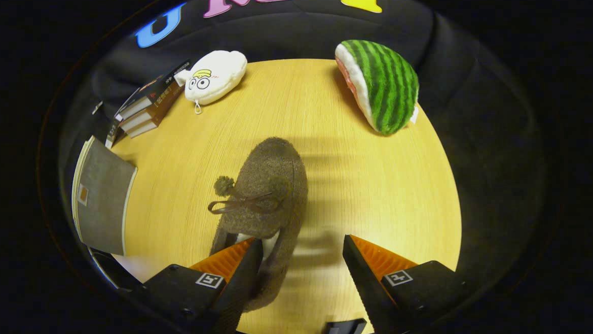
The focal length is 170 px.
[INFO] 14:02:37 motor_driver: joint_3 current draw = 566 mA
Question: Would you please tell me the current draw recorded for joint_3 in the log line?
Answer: The recorded current draw for joint_3 is 566 mA.

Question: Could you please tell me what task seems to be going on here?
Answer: The gripper seems to be reaching toward the grey-brown shoe on the table, perhaps to pick it up.

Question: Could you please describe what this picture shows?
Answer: A wide-angle view from a gripper with black and orange fingers shows a light wooden table holding a grey-brown slipper-like shoe with a bow and pom-pom, a watermelon-slice plush, a white plush with a cartoon face, and some book-like items at the left, with colourful letter shapes on a dark background behind.

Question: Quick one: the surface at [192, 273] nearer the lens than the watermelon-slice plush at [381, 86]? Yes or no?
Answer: yes

